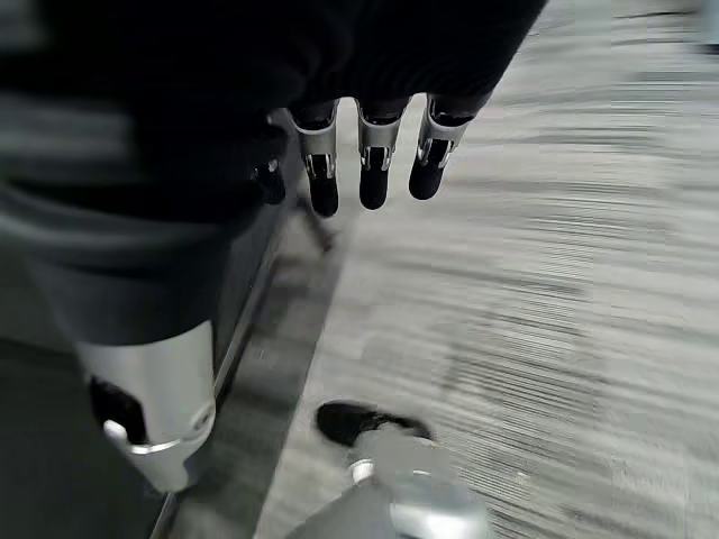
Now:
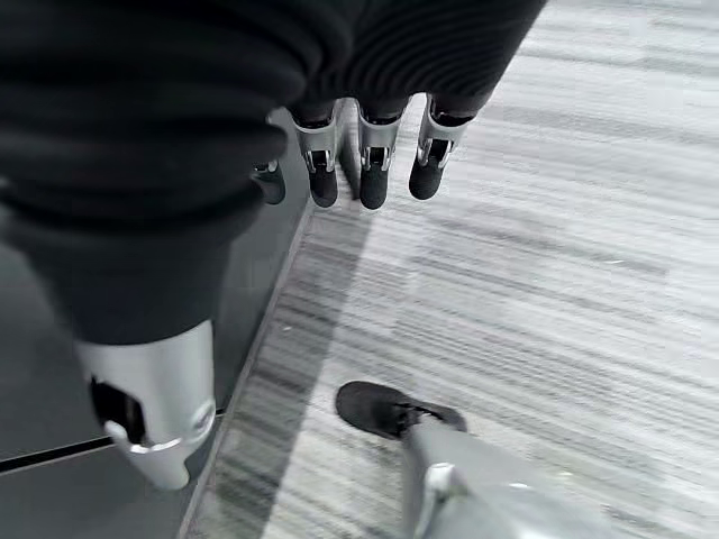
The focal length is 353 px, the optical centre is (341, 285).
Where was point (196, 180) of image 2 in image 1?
on the gripper
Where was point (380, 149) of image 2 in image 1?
on the gripper
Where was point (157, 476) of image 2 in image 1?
on the gripper
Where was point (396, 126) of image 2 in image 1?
on the gripper
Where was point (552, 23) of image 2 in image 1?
hidden
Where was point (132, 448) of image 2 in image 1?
on the gripper
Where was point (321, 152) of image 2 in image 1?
on the gripper
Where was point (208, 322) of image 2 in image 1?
on the gripper
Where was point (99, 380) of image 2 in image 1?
on the gripper
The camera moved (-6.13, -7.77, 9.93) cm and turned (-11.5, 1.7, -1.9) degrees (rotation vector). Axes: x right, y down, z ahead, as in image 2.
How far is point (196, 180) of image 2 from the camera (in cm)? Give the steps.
Match in image 1: it moves with the camera, so can't triangulate
Depth by eye ~ 6.1 cm
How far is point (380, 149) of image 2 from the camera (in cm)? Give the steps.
Match in image 1: it moves with the camera, so can't triangulate
Depth by eye ~ 15.8 cm
